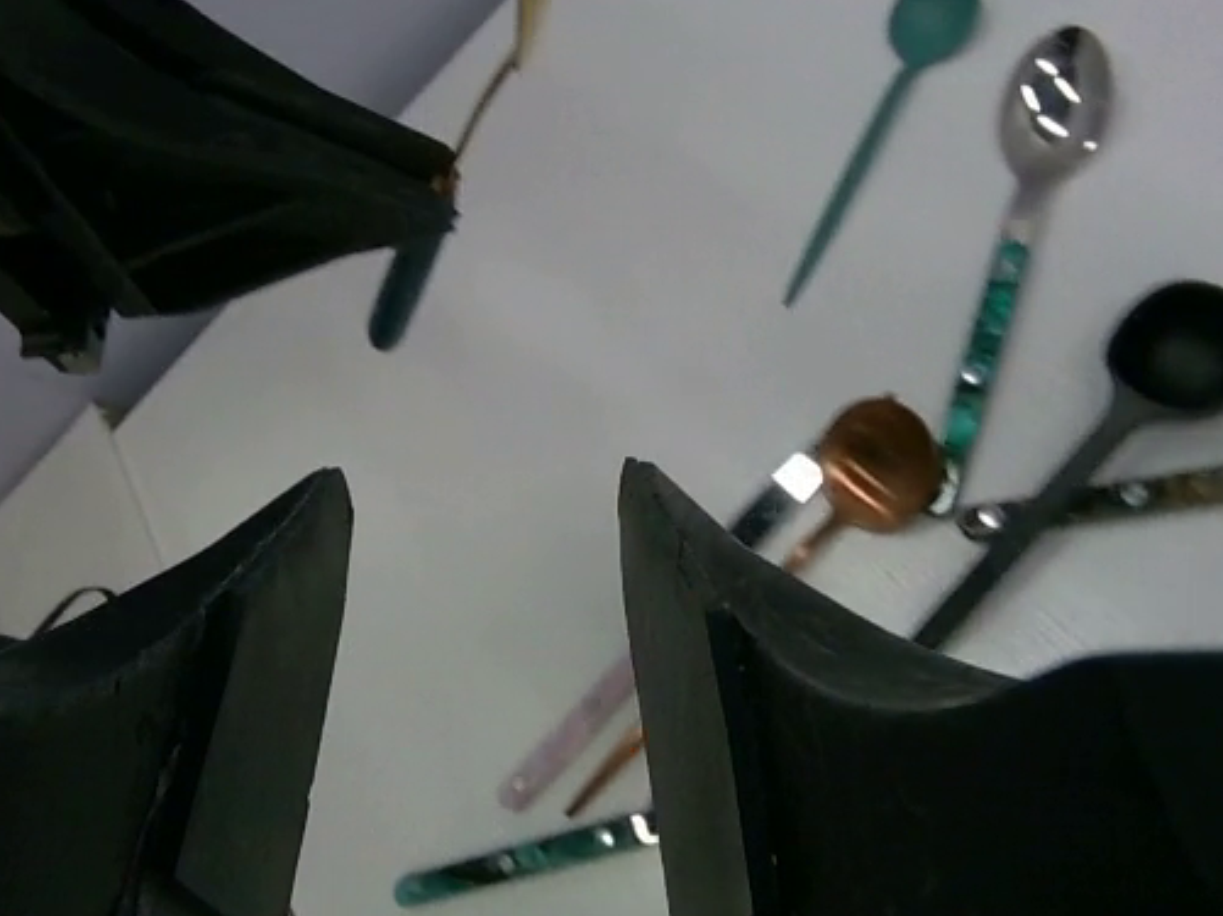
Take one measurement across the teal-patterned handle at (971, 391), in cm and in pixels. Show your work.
Physical size ≈ 11.5 cm
Endpoints: (936, 515), (1015, 240)
Size in the image = √((1015 − 936)² + (515 − 240)²) = 286 px
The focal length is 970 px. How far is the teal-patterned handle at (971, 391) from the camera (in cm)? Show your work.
Distance from the camera = focal length × physical size ÷ size in the image = 970 × 11.5 ÷ 286 = 39.0 cm
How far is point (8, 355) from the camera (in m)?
0.626
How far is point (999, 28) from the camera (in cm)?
43.7
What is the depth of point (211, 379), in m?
0.645
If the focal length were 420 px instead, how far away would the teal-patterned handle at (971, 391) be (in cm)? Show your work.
Distance from the camera = focal length × physical size ÷ size in the image = 420 × 11.5 ÷ 286 = 16.9 cm
